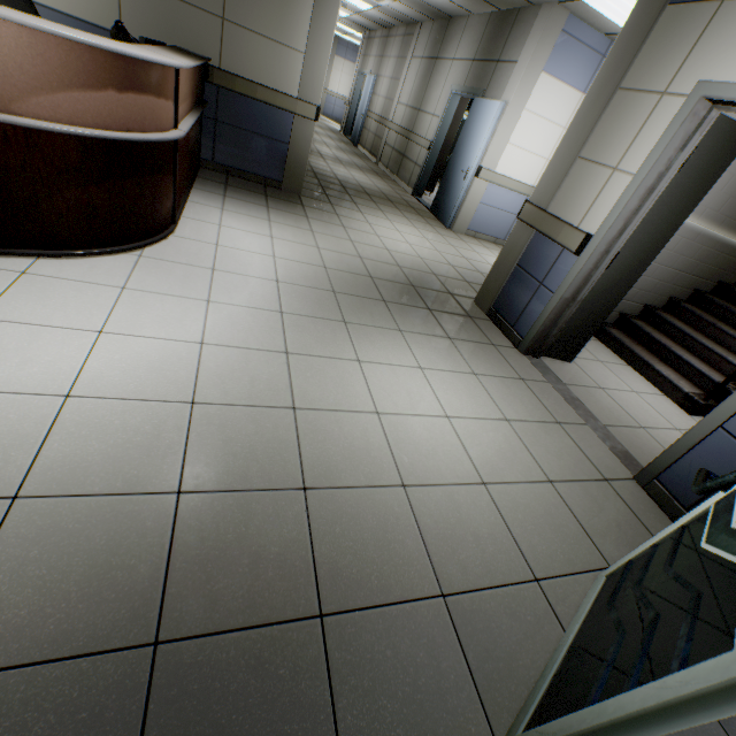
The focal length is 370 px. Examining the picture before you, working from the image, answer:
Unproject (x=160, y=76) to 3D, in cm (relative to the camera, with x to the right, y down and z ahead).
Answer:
(-136, -190, 240)

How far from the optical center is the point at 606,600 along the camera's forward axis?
1.46m

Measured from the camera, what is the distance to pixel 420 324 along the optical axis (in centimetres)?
334

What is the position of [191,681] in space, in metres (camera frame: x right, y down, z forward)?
(-0.50, 0.89, 1.04)

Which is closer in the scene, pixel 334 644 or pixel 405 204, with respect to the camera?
pixel 334 644

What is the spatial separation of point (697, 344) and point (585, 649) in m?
4.38

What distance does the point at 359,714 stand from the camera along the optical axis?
1.10 m

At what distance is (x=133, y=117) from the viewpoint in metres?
2.32

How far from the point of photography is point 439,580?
1.51 m

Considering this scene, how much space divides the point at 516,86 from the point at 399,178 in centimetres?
408

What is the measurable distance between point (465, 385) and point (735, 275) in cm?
472

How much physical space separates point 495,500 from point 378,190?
7.46 metres

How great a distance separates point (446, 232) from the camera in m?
6.73

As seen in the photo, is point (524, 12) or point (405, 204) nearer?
point (524, 12)

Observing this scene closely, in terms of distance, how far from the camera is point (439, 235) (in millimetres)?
6406

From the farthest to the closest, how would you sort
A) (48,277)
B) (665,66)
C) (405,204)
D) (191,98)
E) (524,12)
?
(405,204) > (524,12) > (191,98) > (665,66) > (48,277)

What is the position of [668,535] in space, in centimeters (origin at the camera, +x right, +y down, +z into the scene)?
(120, 67, 147)

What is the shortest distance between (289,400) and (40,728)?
1.39 metres

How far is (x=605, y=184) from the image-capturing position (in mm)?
2934

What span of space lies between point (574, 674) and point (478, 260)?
5558 mm

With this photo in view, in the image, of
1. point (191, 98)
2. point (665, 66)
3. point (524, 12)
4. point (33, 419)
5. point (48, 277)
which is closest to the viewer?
point (33, 419)

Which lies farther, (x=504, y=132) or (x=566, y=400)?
(x=504, y=132)

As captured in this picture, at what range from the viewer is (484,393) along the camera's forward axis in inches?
109
